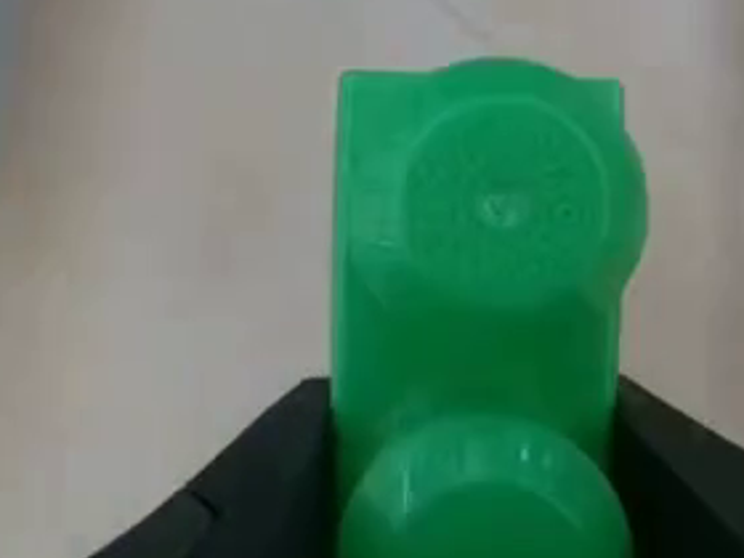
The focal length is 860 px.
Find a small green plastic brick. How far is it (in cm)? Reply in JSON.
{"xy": [490, 189], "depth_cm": 7.7}
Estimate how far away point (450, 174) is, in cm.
7.8
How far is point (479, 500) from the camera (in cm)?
7.3
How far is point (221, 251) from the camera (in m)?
0.182
